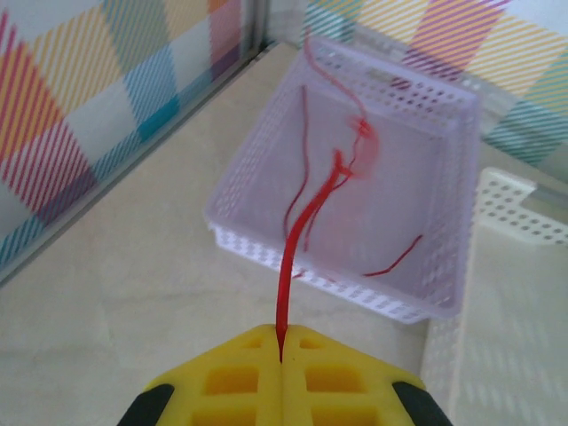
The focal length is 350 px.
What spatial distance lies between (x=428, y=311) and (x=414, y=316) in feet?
0.15

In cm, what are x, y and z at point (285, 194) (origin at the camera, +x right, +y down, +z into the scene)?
(0.8, -2.5, 44.5)

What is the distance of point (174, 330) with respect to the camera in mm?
350

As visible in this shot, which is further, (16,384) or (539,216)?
(539,216)

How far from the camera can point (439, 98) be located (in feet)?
1.61

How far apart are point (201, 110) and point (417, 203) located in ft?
1.09

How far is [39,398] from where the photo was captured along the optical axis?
0.31 m

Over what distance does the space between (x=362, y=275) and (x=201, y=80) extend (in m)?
0.41

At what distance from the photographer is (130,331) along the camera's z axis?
34.5cm

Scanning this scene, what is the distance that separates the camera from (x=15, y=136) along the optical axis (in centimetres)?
33.7

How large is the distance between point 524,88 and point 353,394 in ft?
1.87

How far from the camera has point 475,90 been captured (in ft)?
1.55

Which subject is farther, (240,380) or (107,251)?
(107,251)

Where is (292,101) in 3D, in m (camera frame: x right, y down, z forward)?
(0.020, -0.165, 0.509)

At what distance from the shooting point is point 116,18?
369 millimetres

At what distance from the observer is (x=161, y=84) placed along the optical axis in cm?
49.3

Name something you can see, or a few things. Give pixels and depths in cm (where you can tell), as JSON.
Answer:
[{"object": "lilac basket", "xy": [257, 248], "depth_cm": 35.6}, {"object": "red cable", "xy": [287, 270]}]

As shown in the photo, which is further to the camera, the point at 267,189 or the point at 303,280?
the point at 267,189
